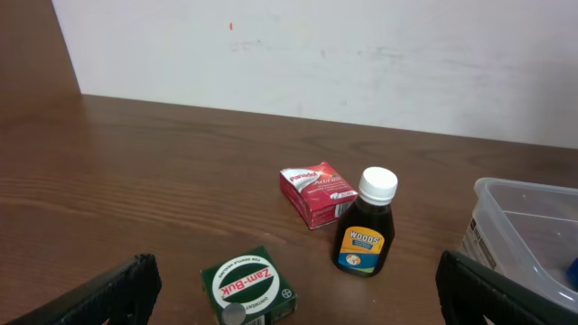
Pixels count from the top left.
**Question:** If a hook dragged the container at pixel (533, 224) horizontally until it lined up with the picture's centre, would it move right or left?
**Answer:** left

**Question:** If you ran np.flipud on the photo, which side would the container at pixel (533, 224) appear on, left or right?
**Answer:** right

